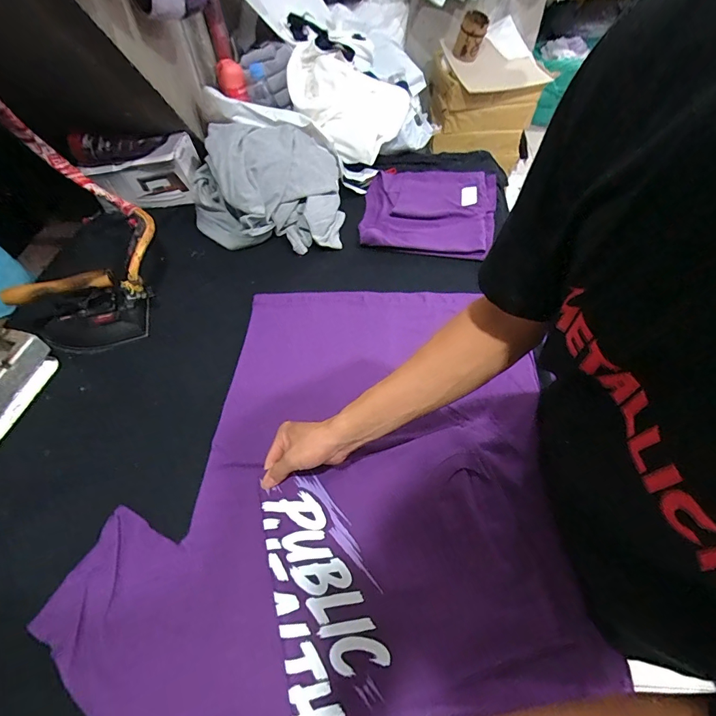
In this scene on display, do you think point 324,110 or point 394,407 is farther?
point 324,110

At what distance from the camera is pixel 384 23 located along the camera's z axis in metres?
1.461

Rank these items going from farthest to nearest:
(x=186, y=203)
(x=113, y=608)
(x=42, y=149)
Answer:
(x=186, y=203) → (x=42, y=149) → (x=113, y=608)

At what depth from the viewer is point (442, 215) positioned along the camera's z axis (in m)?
0.912

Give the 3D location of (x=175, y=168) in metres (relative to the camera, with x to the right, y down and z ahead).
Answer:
(-0.431, -0.446, 0.940)

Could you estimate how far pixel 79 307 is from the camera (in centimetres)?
74.8

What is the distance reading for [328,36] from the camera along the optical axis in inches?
43.86

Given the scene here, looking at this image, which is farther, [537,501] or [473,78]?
[473,78]

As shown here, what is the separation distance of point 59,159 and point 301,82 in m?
0.614

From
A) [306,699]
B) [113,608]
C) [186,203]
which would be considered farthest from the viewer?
[186,203]

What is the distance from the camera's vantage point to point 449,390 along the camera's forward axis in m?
0.488

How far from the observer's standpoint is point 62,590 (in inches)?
20.42

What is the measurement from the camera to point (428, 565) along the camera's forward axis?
1.664ft

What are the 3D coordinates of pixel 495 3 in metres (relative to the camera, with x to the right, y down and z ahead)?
(0.514, -1.321, 1.487)

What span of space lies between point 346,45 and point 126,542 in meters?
1.256

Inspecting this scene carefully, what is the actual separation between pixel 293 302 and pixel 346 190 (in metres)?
0.383

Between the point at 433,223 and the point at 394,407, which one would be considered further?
the point at 433,223

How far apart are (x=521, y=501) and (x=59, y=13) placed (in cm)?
90.5

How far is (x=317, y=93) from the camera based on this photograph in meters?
1.038

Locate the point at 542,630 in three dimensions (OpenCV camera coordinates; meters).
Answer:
(0.212, 0.313, 0.458)

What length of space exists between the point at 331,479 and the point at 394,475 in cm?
9.0

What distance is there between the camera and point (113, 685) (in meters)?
0.456

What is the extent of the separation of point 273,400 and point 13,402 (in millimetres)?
446
